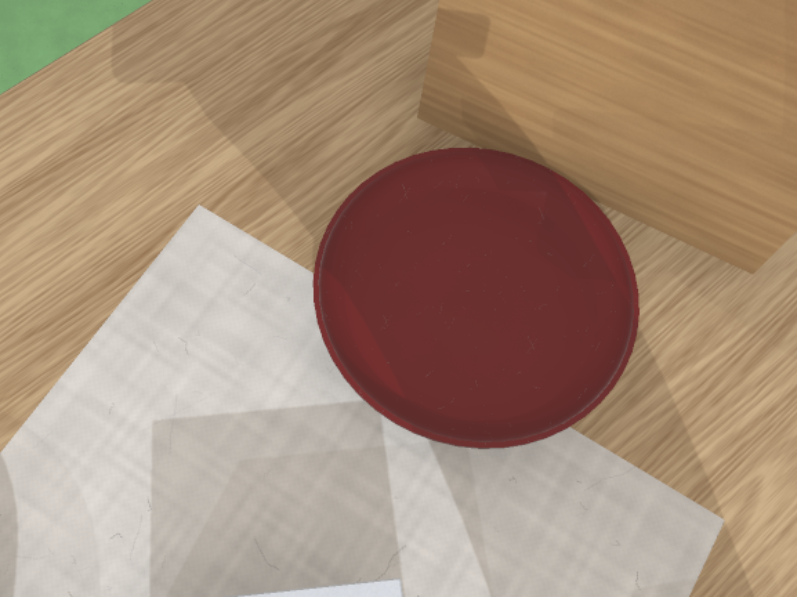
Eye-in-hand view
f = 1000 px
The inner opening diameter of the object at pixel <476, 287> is 0.13 m.
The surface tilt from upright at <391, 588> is 89°.
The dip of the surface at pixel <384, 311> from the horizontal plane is 0°.
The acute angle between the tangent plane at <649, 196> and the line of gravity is 0°.
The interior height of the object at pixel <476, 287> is 0.01 m.
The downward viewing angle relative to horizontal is 66°.
